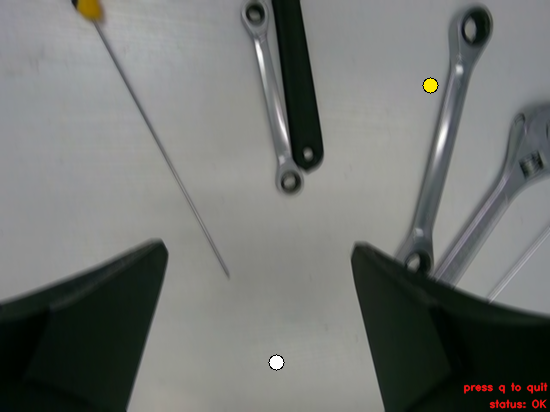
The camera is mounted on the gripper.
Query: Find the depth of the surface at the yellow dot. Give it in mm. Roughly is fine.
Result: 268mm
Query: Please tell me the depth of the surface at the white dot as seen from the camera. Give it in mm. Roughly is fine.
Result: 301mm
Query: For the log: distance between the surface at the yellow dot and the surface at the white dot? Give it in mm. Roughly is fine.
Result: 270mm
